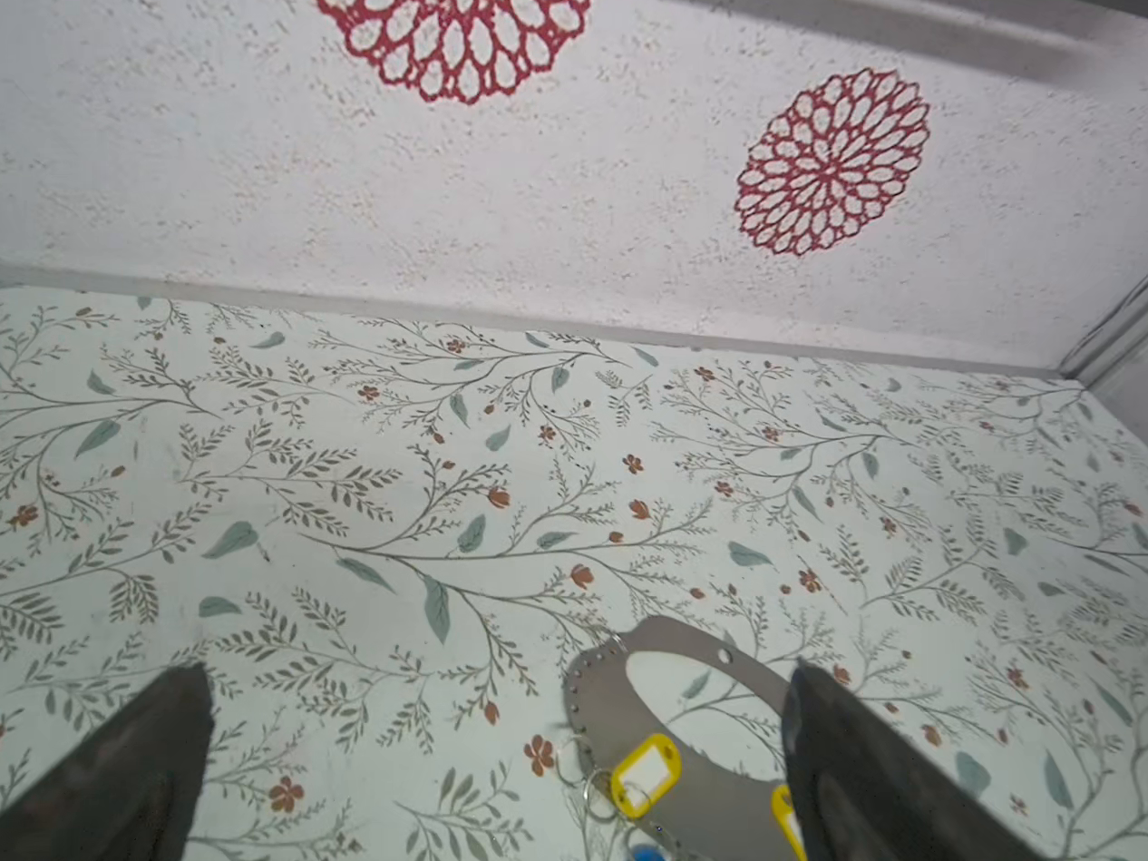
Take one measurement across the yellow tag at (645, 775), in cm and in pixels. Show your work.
Real size ≈ 4.4 cm
Edge pixels: (616, 805), (674, 746)
Apparent size = sqrt((674 - 616)^2 + (805 - 746)^2) = 83 px
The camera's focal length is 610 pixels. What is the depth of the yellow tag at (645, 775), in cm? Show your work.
Distance = focal length * real size / apparent size = 610 * 4.4 / 83 = 32.3 cm
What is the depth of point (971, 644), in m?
0.427
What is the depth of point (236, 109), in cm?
45.8
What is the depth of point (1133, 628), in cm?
47.0
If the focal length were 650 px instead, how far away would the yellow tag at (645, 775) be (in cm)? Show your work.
Distance = focal length * real size / apparent size = 650 * 4.4 / 83 = 34.5 cm
